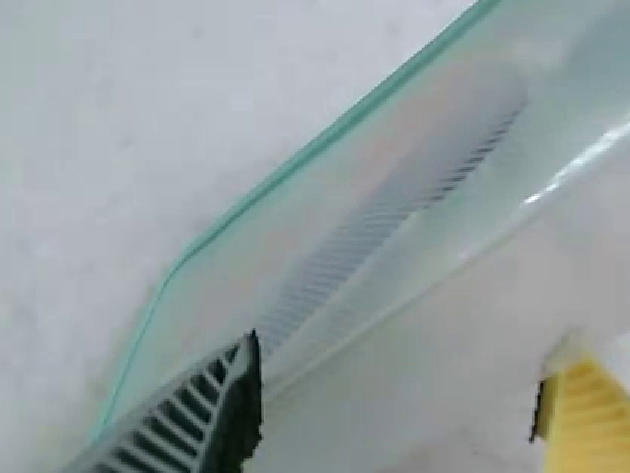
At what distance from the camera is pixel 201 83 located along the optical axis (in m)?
0.299

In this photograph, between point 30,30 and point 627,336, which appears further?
point 30,30

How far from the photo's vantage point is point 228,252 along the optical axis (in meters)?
0.235

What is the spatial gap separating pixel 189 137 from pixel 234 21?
0.069m

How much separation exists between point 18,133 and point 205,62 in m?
0.087

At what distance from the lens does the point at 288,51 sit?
30.5cm

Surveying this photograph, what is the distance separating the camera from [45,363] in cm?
23.6

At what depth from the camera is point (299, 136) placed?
0.279 metres

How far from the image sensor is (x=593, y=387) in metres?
0.112

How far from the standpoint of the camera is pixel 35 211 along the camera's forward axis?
270 mm

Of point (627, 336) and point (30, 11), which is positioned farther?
point (30, 11)

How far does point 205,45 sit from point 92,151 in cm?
7.2

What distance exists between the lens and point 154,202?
0.879 ft

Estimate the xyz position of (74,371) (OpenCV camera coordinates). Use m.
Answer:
(-0.083, 0.047, 0.234)

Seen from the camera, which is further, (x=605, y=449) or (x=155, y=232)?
(x=155, y=232)

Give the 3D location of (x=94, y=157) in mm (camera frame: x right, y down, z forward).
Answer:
(-92, -33, 282)

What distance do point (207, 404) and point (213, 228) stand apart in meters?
0.149

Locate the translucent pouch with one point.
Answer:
[421,204]
